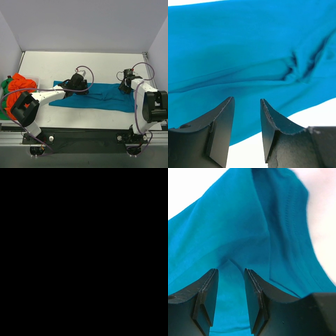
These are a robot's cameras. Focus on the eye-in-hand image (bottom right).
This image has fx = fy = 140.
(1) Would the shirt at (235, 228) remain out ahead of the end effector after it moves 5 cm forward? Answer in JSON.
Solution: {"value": false}
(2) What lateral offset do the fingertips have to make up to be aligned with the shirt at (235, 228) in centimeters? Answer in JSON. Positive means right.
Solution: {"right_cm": 0.7}
